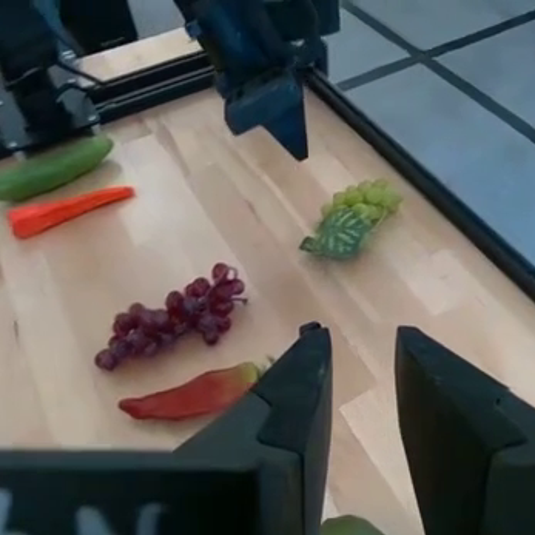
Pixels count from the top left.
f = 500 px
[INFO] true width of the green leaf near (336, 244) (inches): 2
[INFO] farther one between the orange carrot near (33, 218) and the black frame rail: black frame rail
